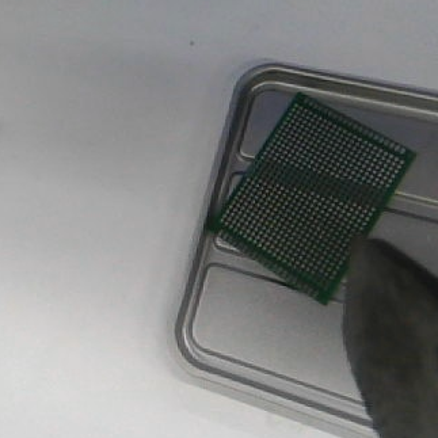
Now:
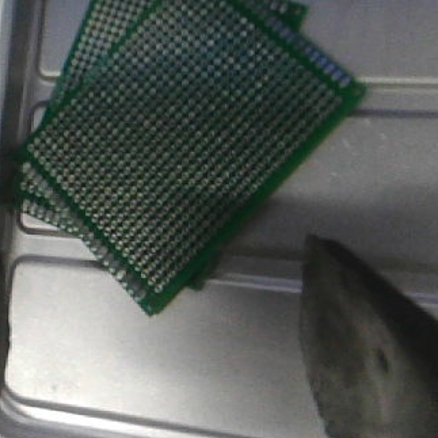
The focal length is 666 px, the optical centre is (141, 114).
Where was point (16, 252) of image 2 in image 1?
[209, 260]
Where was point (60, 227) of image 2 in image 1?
[241, 249]
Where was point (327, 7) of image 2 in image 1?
[429, 156]
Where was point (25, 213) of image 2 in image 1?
[219, 237]
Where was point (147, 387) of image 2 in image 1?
[284, 356]
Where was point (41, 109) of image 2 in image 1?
[238, 175]
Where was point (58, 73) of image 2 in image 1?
[253, 157]
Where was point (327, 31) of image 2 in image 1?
[426, 170]
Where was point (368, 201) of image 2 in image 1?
[436, 274]
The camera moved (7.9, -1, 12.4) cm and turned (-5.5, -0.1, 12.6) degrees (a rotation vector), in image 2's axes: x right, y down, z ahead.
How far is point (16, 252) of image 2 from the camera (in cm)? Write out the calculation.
Match in image 1: (209, 260)
Lens distortion: small
Without the rotation = (209, 260) rotated by (5.5, 0.1, -12.6) degrees = (232, 177)
Shift in x = 232 - 16 = 216 px
Pixels from centre = 232 - 141 = 91 px
Depth = (focal length * move right - pixels from centre * move ahead) / shift = (666 * 7.9 - 91 * 12.4) / 216 = (5261.4 - 1128.4) / 216 = 4133 / 216 = 19.1 cm
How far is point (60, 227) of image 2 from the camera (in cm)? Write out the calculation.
Match in image 1: (241, 249)
Lens distortion: small
Without the rotation = (241, 249) rotated by (5.5, 0.1, -12.6) degrees = (261, 159)
Shift in x = 261 - 60 = 201 px
Pixels from centre = 261 - 141 = 120 px
Depth = (focal length * move right - pixels from centre * move ahead) / shift = (666 * 7.9 - 120 * 12.4) / 201 = (5261.4 - 1488) / 201 = 3773.4 / 201 = 18.8 cm
